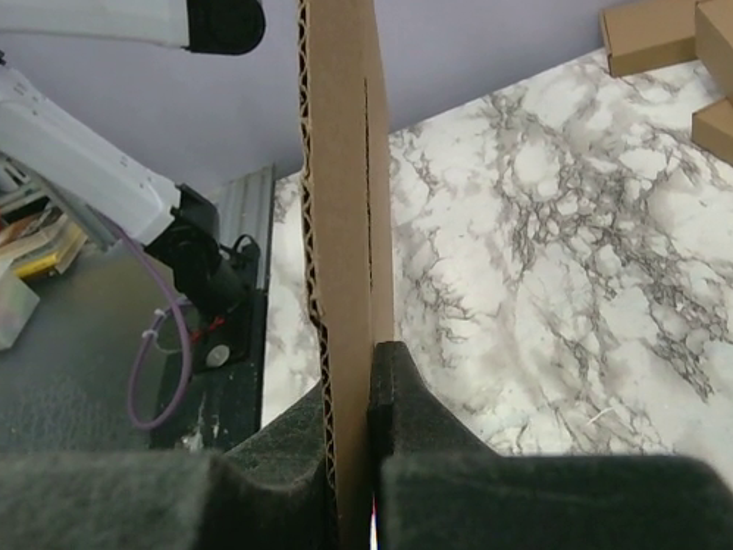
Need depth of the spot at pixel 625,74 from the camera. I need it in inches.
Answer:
28.4 in
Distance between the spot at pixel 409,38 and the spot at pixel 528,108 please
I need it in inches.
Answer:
7.7 in
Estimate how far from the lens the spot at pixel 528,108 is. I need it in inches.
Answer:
29.9 in
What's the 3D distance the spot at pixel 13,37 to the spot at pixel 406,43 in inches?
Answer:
20.4 in
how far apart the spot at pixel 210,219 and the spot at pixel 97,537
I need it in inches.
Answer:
25.3 in
